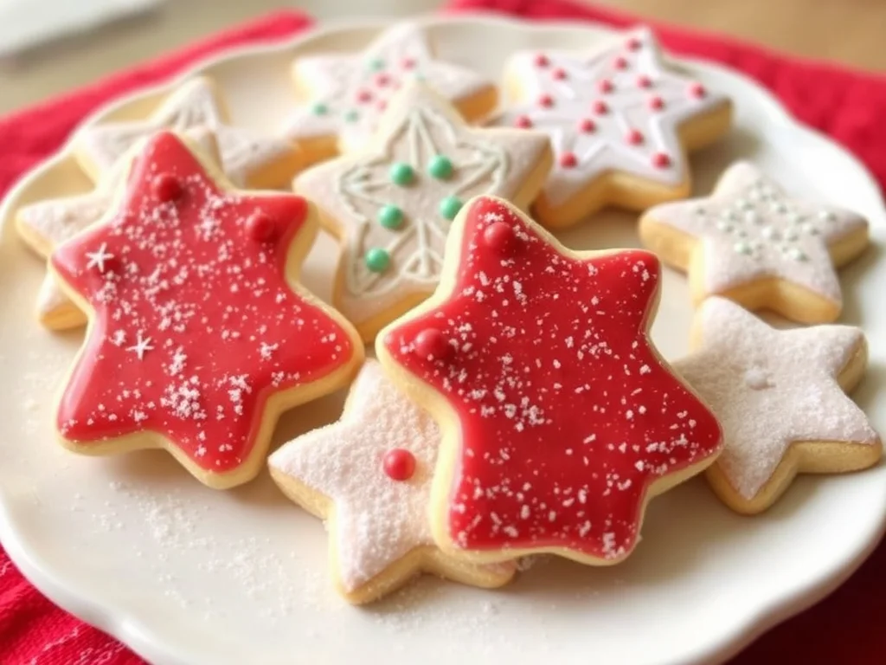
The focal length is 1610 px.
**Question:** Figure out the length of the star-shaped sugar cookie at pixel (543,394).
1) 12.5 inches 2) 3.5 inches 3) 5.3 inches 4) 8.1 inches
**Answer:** 2

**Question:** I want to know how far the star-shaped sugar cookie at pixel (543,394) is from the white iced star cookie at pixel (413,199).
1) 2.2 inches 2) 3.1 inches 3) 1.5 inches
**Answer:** 2

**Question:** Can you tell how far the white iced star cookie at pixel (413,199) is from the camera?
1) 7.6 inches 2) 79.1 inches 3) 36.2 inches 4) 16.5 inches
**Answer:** 4

